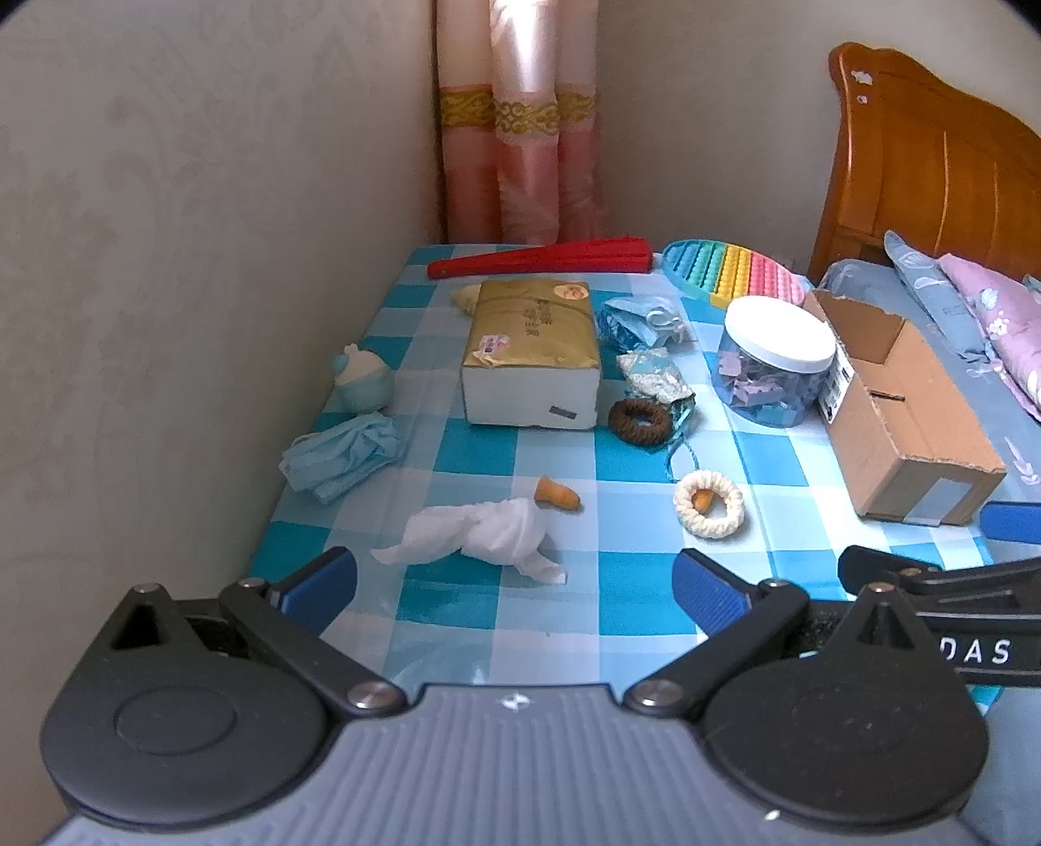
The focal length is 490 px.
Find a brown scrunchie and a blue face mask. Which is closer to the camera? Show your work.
Brown scrunchie: at (626, 412), depth ≈ 36.0 cm
Blue face mask: at (326, 462), depth ≈ 30.2 cm
Depths: 30.2 < 36.0
Closer: blue face mask
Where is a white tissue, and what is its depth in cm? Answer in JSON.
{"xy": [504, 533], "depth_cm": 25.7}
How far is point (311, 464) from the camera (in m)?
0.295
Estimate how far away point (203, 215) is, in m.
0.202
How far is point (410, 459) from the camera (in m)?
0.341
